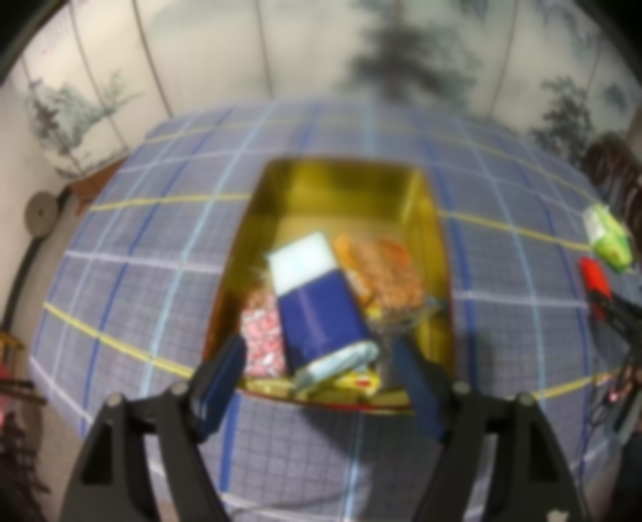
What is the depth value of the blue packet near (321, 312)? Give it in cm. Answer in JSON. {"value_cm": 16.5}
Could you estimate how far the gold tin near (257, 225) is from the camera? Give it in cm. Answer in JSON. {"value_cm": 24.3}
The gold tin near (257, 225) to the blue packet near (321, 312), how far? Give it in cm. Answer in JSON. {"value_cm": 12.7}
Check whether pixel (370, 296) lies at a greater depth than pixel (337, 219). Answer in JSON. {"value": false}
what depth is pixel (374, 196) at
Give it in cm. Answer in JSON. {"value_cm": 28.4}
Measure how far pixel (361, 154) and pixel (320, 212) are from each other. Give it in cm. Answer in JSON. {"value_cm": 13.7}
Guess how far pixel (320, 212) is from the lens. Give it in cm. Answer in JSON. {"value_cm": 27.7}
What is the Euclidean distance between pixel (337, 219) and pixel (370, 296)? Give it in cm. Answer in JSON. {"value_cm": 11.8}
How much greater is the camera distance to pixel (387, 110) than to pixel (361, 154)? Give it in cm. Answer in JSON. {"value_cm": 8.8}
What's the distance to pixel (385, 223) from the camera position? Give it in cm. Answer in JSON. {"value_cm": 26.7}
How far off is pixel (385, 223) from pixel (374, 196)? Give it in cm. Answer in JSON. {"value_cm": 4.2}
